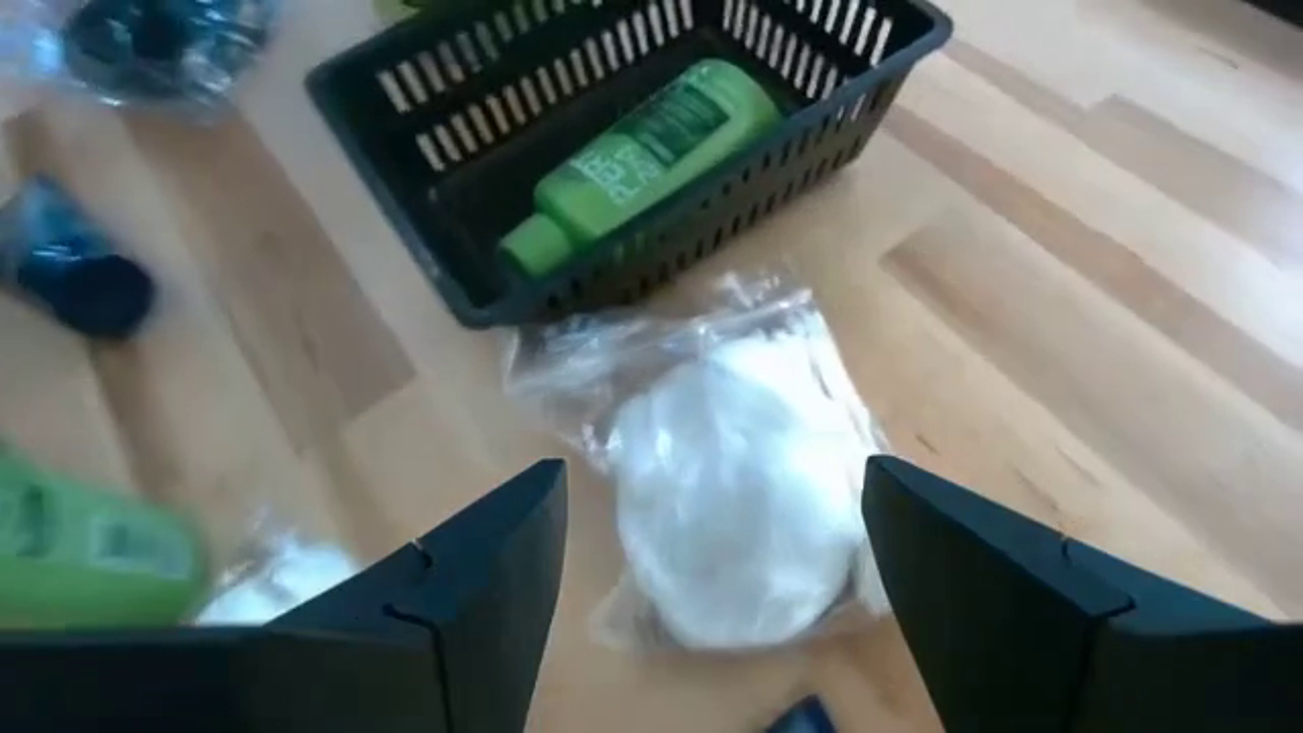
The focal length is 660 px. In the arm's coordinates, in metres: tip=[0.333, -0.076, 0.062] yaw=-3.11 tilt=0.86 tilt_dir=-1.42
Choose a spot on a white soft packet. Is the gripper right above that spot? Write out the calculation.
White soft packet: at (725, 489)
Going straight down, the gripper lands at: (741, 549)
Error right in the image ≈ -0.003 m
Error up in the image ≈ 0.014 m
Image right, in the arm's axes = (cos(yaw), sin(yaw)) = (cos(-3.11), sin(-3.11)) = (-1.000, -0.032)
Image up, in the arm's axes = (-sin(yaw), cos(yaw)) = (0.032, -1.000)
Move = error right × image right + error up × image up = -0.003 × (-1.000, -0.032) + 0.014 × (0.032, -1.000) = (0.003, -0.014) m
New position = tip + move = (0.333, -0.076) + (0.003, -0.014) = (0.336, -0.090) m
Length of the move = √(0.003² + (-0.014)²) = 0.014 m
Lined up (within 0.02 m)? 0.014 < 0.02, so yes
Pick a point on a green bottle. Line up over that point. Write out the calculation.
Green bottle: at (642, 151)
Going straight down, the gripper lands at: (741, 549)
Error right in the image ≈ -0.022 m
Error up in the image ≈ 0.115 m
Image right, in the arm's axes = (cos(yaw), sin(yaw)) = (cos(-3.11), sin(-3.11)) = (-1.000, -0.032)
Image up, in the arm's axes = (-sin(yaw), cos(yaw)) = (0.032, -1.000)
Move = error right × image right + error up × image up = -0.022 × (-1.000, -0.032) + 0.115 × (0.032, -1.000) = (0.026, -0.114) m
New position = tip + move = (0.333, -0.076) + (0.026, -0.114) = (0.359, -0.190) m
Length of the move = √(0.026² + (-0.114)²) = 0.117 m
Lined up before moving (within 0.02 m)? 0.117 ≥ 0.02, so no
